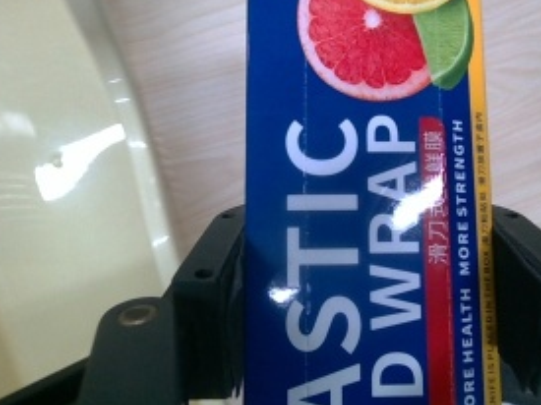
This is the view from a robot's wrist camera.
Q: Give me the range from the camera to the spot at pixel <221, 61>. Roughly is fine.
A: 344 millimetres
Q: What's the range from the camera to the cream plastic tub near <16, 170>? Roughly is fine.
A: 332 millimetres
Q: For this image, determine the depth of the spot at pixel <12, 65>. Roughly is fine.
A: 329 millimetres
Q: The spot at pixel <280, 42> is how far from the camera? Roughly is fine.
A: 92 millimetres
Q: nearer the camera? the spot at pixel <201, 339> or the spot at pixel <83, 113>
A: the spot at pixel <201, 339>
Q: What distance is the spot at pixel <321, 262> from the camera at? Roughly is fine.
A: 85 millimetres
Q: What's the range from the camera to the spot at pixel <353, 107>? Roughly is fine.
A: 88 millimetres
